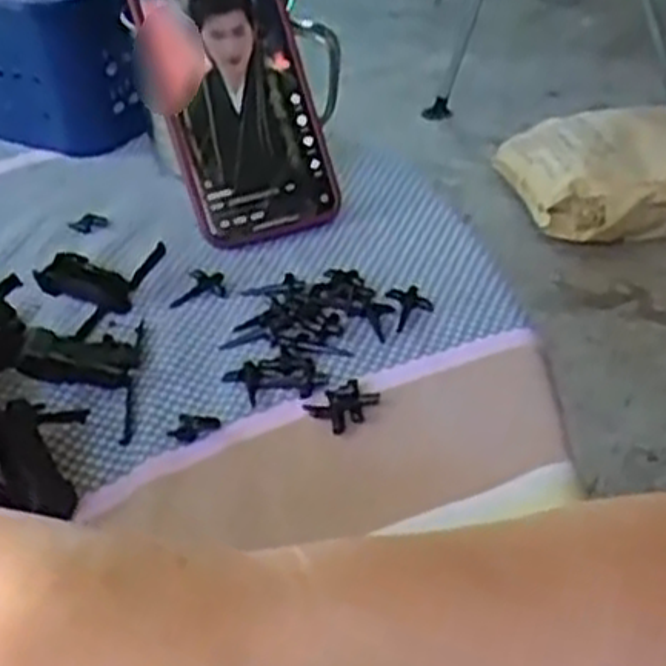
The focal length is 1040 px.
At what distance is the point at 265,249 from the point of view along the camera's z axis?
54.8 centimetres

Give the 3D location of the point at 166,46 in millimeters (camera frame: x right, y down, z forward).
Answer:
(-84, -146, 551)

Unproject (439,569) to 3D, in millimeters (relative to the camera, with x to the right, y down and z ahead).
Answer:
(26, 58, 252)

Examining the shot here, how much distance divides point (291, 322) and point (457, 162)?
210.1cm

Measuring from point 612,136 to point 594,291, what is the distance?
1.141 feet

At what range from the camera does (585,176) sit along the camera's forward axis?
6.916 feet

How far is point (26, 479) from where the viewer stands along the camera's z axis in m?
0.385

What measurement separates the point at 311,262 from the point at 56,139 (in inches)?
9.22

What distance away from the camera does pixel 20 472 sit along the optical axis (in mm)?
386

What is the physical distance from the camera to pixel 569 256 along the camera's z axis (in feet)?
6.821

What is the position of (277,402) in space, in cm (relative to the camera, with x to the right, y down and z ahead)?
(-2.3, 2.9, 43.6)

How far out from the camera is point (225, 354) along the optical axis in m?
0.472

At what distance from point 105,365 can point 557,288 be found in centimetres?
166.1

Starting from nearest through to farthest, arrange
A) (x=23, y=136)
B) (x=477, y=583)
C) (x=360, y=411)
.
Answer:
(x=477, y=583)
(x=360, y=411)
(x=23, y=136)

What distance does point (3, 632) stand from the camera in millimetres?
187

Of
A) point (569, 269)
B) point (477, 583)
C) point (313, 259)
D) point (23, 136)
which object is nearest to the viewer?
point (477, 583)

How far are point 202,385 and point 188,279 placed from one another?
0.089m

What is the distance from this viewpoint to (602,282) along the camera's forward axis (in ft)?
6.580

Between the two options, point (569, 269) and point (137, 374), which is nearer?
point (137, 374)

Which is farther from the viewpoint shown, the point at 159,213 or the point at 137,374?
the point at 159,213

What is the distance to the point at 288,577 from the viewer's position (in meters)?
0.223

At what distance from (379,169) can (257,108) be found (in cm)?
7.9

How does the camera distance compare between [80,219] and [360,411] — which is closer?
[360,411]
